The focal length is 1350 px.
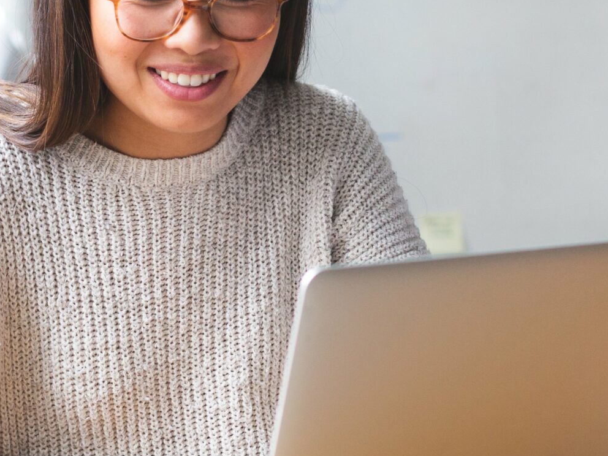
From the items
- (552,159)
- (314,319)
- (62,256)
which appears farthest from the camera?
(552,159)

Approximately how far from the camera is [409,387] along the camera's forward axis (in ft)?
2.37

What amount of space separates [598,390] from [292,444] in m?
0.20

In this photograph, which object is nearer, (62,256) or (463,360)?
(463,360)

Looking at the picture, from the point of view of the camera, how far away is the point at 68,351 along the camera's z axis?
1412 millimetres

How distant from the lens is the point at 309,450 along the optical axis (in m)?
0.70

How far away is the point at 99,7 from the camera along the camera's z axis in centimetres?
136

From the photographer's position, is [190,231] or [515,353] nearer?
[515,353]

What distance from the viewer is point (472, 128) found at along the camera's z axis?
2.50m

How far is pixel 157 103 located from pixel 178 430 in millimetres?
357

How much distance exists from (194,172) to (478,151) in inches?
44.9

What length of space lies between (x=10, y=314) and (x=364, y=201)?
419mm

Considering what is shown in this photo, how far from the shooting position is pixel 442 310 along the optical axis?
2.35 feet

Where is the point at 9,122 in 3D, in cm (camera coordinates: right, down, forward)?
(-31, -11, 140)

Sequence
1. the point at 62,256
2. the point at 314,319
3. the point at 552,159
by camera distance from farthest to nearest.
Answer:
the point at 552,159
the point at 62,256
the point at 314,319

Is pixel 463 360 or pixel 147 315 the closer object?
pixel 463 360

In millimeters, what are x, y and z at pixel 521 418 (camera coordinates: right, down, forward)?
(123, 108, 771)

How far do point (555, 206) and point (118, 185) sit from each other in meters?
1.28

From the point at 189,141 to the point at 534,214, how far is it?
3.90ft

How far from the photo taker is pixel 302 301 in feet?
2.20

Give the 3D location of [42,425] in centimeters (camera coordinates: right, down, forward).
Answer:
(-28, 21, 142)

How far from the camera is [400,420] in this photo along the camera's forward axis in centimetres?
73

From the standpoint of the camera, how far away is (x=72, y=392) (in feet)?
4.64
